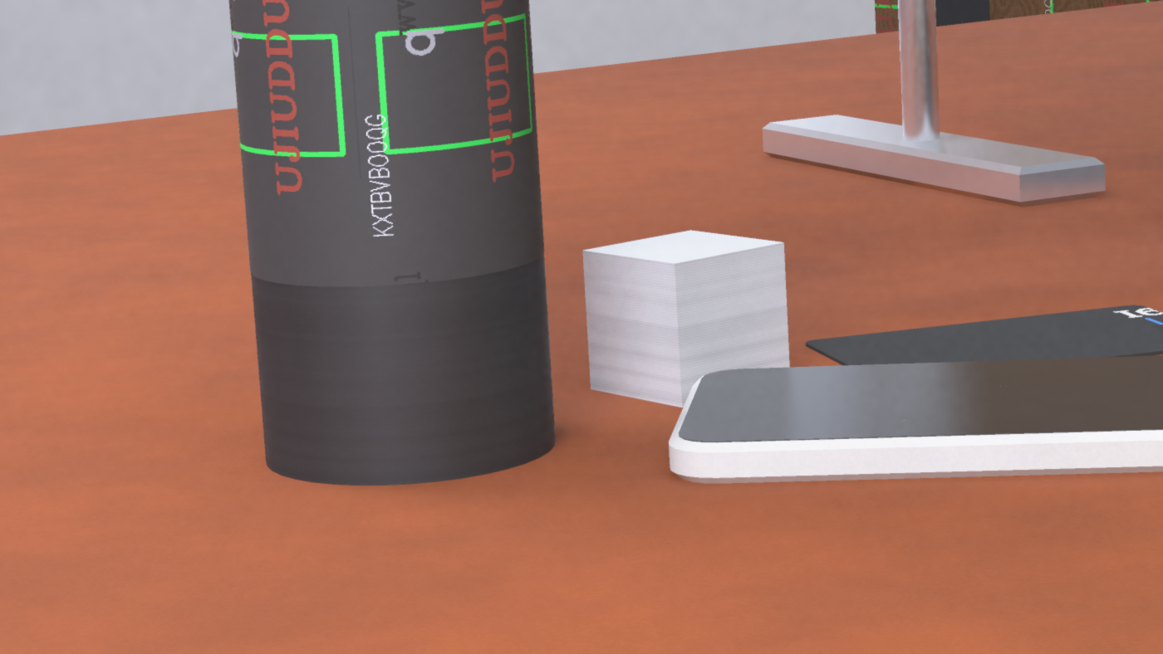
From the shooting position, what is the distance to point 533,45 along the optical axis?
327.9cm

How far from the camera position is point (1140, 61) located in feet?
4.18

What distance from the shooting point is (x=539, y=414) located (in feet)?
2.04

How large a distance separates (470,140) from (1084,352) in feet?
0.55

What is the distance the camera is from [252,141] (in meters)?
0.61

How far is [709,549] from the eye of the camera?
544mm

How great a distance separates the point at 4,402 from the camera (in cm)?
71.0

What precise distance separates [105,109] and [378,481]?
113.02 inches

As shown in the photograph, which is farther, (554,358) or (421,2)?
(554,358)

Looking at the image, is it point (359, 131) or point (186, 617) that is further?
point (359, 131)

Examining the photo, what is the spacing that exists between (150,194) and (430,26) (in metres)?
0.47

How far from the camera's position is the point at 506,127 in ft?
1.99

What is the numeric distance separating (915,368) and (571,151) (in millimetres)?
458

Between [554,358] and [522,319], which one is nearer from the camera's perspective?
[522,319]

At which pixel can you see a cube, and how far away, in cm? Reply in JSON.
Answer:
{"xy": [683, 312], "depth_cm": 65.9}

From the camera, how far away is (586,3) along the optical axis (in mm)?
3254

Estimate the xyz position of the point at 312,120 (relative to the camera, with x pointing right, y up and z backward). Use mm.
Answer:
(-52, 40, -595)

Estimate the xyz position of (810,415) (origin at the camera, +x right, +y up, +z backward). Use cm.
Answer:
(4.5, -1.8, -60.9)
